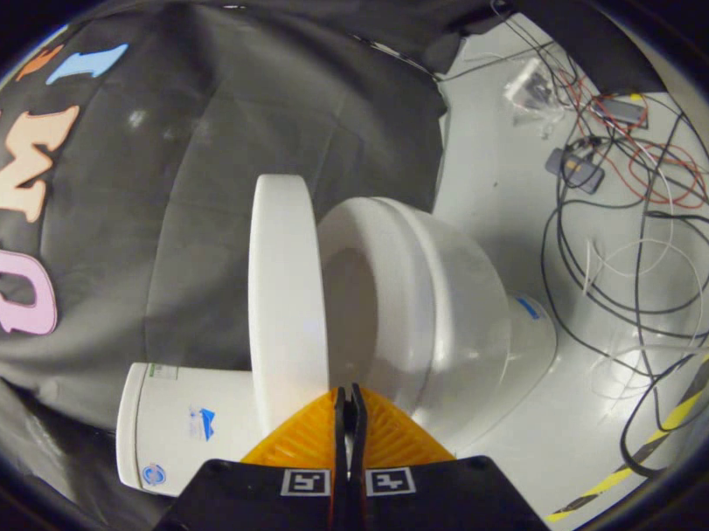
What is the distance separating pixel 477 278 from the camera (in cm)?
19.6

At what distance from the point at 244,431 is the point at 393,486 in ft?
1.309

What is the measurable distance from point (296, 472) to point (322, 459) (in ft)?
0.058

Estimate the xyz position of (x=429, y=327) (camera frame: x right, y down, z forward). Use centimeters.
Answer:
(4.5, 4.2, 16.5)

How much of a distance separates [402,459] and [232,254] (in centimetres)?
64.5

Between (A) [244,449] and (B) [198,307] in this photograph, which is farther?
(B) [198,307]

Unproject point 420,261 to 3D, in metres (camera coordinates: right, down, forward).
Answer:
(0.043, -0.003, 0.182)

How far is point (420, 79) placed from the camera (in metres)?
0.740

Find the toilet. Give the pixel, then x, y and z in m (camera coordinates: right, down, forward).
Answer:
(450,321), at (0.058, 0.038, 0.163)

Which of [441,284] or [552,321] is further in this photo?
[552,321]

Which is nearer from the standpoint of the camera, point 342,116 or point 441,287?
point 441,287

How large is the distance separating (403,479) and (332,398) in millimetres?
69

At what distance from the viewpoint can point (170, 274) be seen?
574 millimetres

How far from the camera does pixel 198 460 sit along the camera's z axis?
10.43 inches

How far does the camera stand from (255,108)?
58.6 centimetres

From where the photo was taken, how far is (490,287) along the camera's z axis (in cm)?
20.1

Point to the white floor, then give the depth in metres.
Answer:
(511, 173), 0.521 metres

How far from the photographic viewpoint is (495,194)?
558 mm

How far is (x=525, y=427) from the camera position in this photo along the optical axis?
0.352 m
